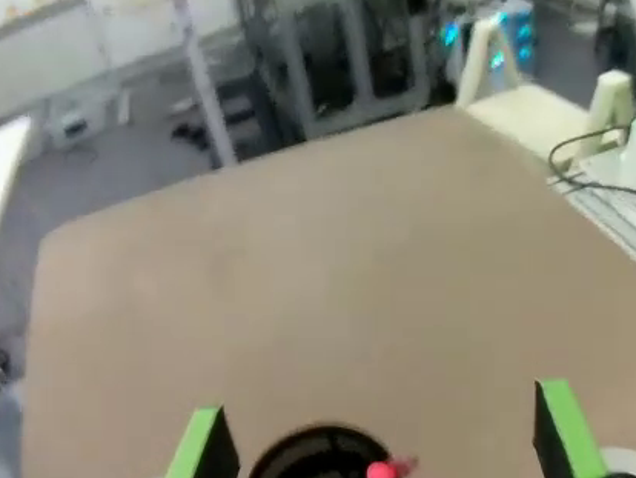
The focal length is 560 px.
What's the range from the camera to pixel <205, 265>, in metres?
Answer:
0.59 metres
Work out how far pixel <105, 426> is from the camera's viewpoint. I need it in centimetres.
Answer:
44 centimetres
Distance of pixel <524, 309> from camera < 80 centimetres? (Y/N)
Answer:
Y
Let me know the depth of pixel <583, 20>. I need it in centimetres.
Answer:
347 centimetres
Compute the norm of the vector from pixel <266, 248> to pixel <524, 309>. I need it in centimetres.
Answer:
27 centimetres
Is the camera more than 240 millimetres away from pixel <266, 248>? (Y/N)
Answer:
Y
